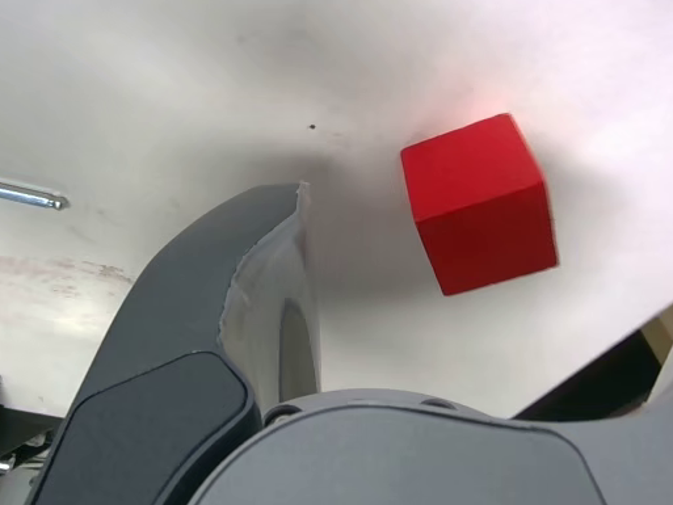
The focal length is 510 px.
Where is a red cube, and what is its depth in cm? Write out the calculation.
Pixel: (472, 179)
Opposite edges: (456, 130), (505, 279)
Size in the image = √((505 − 456)² + (279 − 130)²) = 157 px
True size ≈ 5.3 cm
Depth = focal length × true size / size in the image = 510 × 5.3 / 157 = 17.2 cm
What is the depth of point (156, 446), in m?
0.064
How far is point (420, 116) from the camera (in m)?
0.175
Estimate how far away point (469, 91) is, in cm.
16.8
